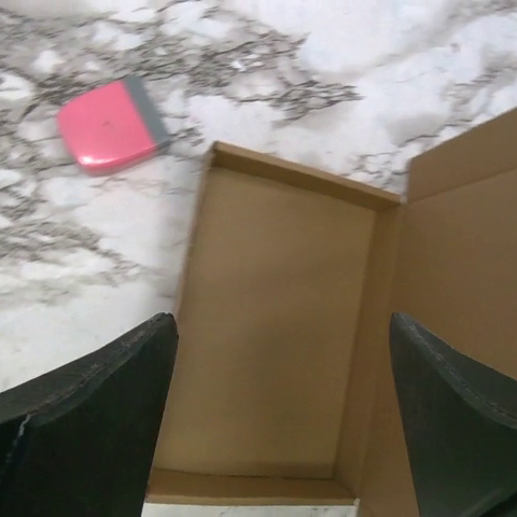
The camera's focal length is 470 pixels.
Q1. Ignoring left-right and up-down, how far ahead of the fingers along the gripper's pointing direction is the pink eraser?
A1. Only counting the approach direction, the pink eraser is forward of the fingertip plane by 0.137 metres.

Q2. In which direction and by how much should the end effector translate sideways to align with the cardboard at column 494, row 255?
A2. The lateral shift required before the jaws line up with the cardboard is 0.097 metres to the right.

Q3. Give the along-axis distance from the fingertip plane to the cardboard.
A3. Only counting the approach direction, the cardboard is forward of the fingertip plane by 0.060 metres.

